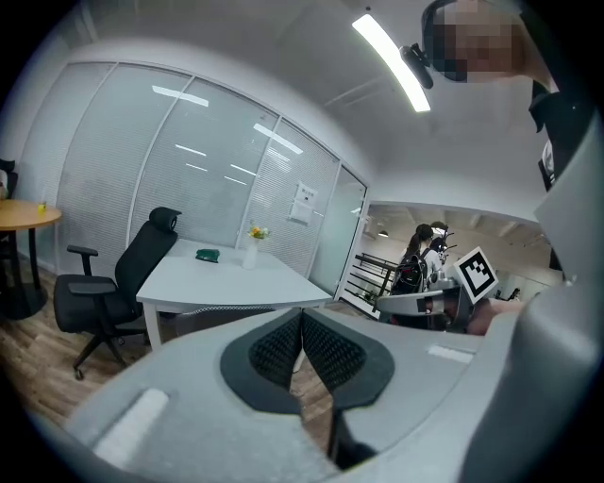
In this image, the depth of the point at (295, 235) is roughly 1.88 m.
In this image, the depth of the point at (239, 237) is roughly 1.44 m.
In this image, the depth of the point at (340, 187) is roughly 2.26 m.
